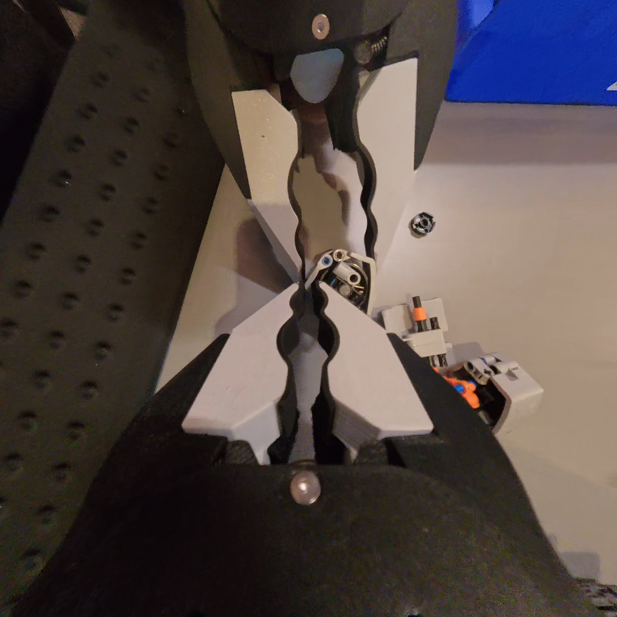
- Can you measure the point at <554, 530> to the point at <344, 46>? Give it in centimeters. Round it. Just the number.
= 30
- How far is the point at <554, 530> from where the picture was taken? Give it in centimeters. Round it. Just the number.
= 18
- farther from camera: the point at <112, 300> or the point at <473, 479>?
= point at <112, 300>
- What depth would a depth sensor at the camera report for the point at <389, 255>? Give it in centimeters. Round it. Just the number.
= 18
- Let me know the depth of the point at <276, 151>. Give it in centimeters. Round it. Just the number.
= 11
